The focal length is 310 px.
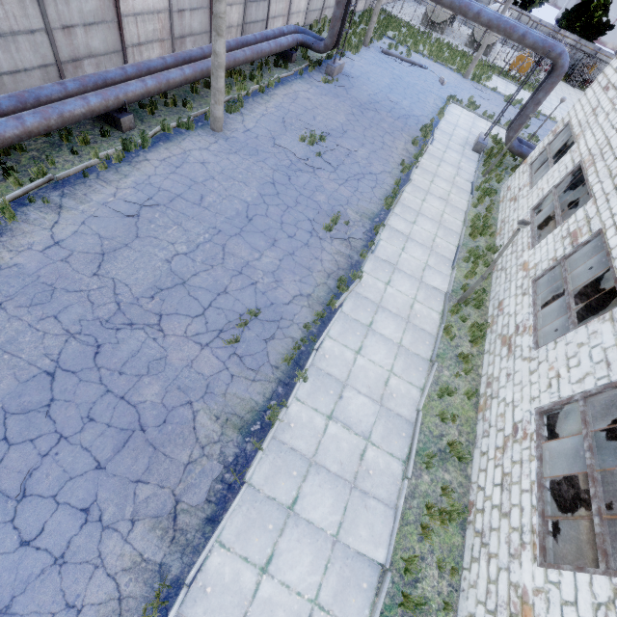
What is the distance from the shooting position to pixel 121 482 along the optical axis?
5527 mm

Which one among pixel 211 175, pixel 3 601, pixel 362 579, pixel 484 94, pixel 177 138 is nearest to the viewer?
pixel 3 601

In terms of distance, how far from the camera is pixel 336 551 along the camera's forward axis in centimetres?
580

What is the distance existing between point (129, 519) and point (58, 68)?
1446cm

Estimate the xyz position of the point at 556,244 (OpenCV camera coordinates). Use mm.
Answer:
(7336, -1895, 9117)

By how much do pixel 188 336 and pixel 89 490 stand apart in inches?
131

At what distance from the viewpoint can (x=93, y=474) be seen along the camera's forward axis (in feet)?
18.0

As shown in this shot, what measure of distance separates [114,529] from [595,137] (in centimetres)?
1677

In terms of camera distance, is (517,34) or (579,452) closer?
(579,452)

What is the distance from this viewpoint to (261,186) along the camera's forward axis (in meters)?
11.4

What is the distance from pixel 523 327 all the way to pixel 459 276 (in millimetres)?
3466

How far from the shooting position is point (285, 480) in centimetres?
624

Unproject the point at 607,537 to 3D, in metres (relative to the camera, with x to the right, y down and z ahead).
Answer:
(4.24, 3.24, 4.37)

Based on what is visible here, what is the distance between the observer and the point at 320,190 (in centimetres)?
1223

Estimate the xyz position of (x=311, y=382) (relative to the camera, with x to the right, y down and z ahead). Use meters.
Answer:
(0.08, 1.81, 7.59)

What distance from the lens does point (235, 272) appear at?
885 centimetres

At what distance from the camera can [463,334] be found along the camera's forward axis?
9.88 metres

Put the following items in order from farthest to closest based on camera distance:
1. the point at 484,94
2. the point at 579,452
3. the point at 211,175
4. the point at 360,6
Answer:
the point at 360,6 → the point at 484,94 → the point at 211,175 → the point at 579,452

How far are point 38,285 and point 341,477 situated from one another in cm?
810

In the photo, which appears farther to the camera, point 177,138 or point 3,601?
point 177,138

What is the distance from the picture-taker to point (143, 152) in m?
10.7

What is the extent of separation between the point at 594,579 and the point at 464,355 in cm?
557
